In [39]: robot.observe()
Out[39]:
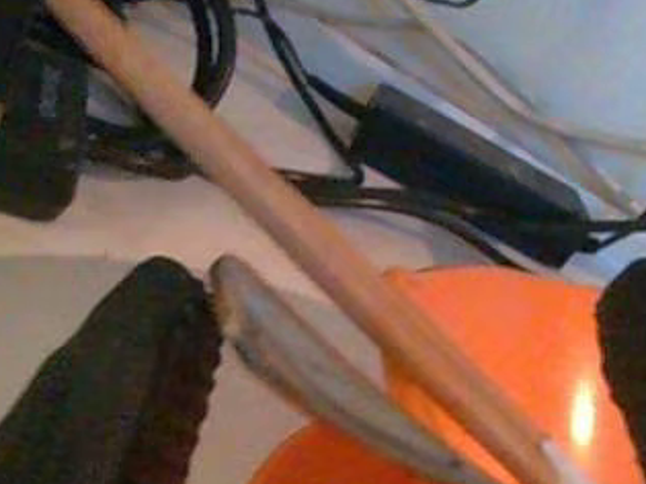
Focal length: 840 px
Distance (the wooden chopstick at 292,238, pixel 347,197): 0.25 m
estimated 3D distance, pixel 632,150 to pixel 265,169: 0.39 m
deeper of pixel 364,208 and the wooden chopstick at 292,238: Pixel 364,208
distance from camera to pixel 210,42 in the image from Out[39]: 0.31 m
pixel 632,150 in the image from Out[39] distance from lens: 0.47 m
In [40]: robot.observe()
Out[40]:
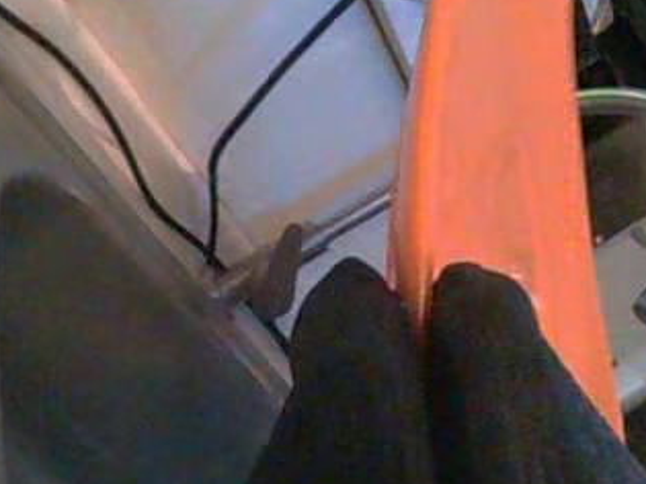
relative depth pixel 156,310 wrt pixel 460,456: 0.45 m
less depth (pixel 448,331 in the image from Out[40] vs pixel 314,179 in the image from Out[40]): Pixel 448,331 in the image from Out[40]
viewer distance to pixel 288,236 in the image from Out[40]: 0.54 m
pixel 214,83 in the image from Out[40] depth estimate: 0.55 m
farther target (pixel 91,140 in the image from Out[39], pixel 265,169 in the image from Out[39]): Pixel 91,140 in the image from Out[39]
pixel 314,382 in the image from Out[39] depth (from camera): 0.10 m
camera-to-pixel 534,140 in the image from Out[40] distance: 0.21 m
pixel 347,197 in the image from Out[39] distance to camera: 0.38 m
